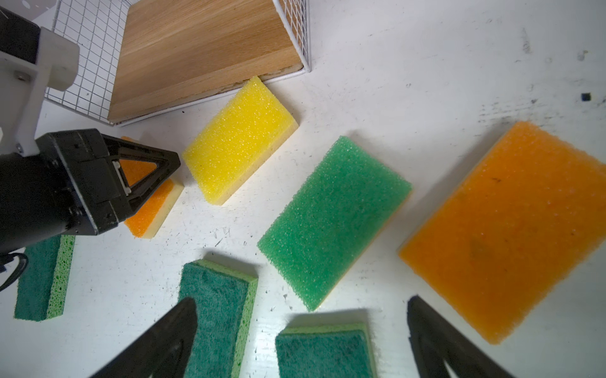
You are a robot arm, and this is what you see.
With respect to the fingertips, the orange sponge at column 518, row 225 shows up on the right side of the frame.
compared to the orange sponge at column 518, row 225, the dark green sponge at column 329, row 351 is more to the left in this shot.
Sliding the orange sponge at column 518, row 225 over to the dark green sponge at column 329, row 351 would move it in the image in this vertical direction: down.
